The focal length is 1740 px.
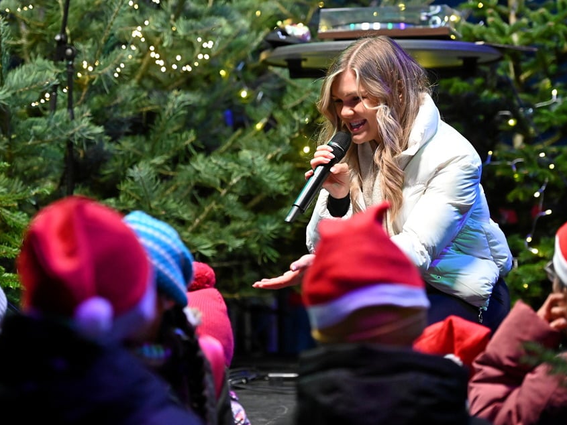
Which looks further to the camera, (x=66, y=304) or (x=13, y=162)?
(x=13, y=162)

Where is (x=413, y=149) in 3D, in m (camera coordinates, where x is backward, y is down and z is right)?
(-4.41, -0.16, 0.33)

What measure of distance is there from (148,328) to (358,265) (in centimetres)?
38

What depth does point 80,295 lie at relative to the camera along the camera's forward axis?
7.43 feet

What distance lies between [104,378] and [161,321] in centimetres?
67

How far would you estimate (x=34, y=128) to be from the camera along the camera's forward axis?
22.3ft

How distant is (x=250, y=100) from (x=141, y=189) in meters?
1.60

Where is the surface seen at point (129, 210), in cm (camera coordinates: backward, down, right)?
(-749, -1, -66)

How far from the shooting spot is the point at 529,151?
875cm

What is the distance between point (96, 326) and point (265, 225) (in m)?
5.78

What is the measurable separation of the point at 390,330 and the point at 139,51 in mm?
5566

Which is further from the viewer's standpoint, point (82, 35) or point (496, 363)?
point (82, 35)

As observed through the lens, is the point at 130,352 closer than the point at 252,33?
Yes

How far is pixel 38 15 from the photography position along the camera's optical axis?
7.83m

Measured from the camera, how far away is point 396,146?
4448 millimetres

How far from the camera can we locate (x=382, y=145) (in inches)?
179

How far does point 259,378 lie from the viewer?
26.1 feet

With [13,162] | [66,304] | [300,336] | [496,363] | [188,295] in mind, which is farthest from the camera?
[300,336]

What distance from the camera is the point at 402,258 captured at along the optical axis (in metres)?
2.66

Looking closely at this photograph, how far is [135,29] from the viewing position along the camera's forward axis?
7.81m

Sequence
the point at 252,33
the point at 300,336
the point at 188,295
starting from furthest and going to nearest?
the point at 300,336 → the point at 252,33 → the point at 188,295

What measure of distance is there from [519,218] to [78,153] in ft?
8.47

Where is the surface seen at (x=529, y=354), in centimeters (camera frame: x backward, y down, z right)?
(-288, 23, 41)
